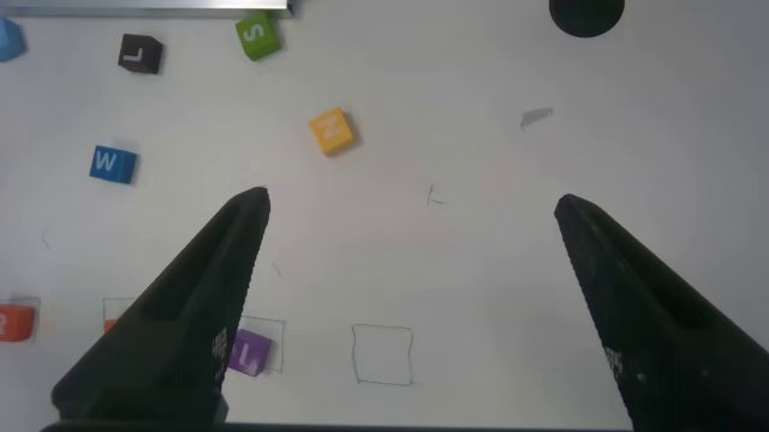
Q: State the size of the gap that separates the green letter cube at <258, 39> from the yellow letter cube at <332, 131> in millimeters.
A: 77
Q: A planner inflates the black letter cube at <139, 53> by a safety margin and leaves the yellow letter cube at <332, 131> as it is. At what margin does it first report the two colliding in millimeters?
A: 160
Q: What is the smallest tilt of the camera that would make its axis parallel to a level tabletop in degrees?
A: 83
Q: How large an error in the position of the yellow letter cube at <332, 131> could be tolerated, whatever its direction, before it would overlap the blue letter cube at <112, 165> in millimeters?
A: 169
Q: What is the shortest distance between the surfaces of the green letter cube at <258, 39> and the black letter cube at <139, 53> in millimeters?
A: 79
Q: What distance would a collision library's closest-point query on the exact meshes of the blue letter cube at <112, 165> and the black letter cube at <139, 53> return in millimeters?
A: 72
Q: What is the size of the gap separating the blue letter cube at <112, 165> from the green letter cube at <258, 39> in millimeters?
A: 138
